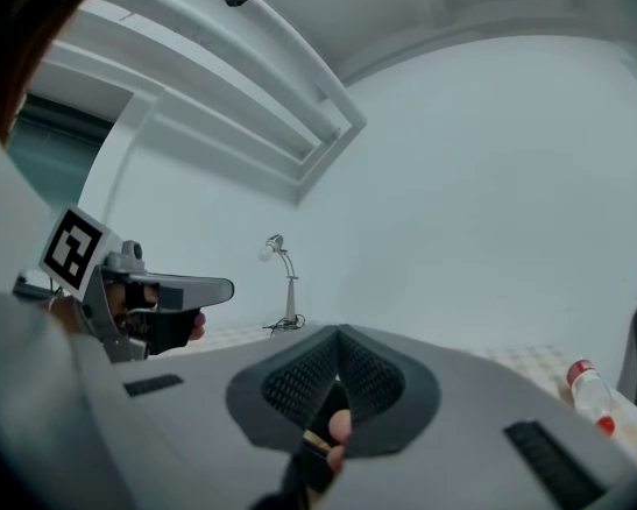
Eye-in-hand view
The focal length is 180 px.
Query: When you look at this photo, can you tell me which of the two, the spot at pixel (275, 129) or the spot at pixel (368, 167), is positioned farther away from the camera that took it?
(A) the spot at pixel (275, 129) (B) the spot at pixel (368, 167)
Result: (A) the spot at pixel (275, 129)
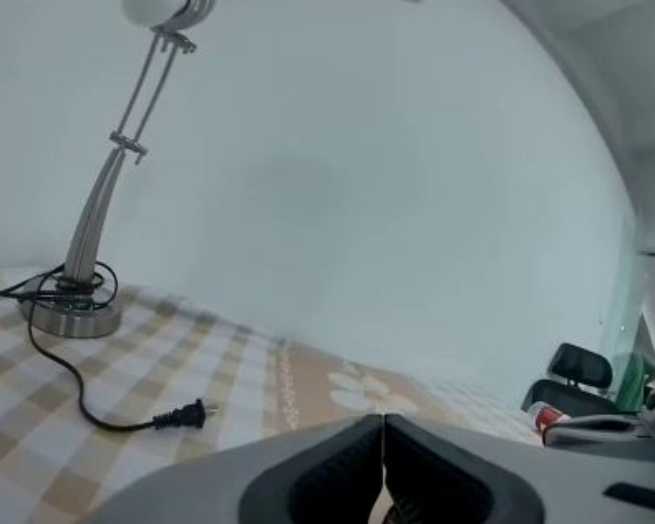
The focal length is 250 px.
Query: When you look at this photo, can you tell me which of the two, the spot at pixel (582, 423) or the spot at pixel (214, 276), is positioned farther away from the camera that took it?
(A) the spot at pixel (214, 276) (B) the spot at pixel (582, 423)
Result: (A) the spot at pixel (214, 276)
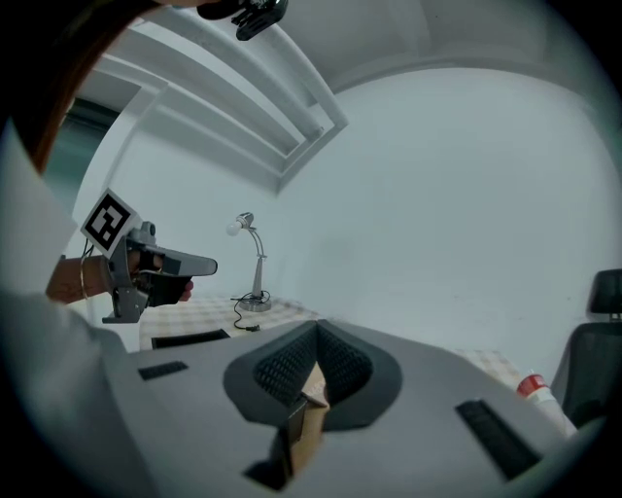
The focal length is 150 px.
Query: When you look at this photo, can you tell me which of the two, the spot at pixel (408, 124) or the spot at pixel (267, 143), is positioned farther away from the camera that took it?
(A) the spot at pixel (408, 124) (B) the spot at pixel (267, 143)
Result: (B) the spot at pixel (267, 143)
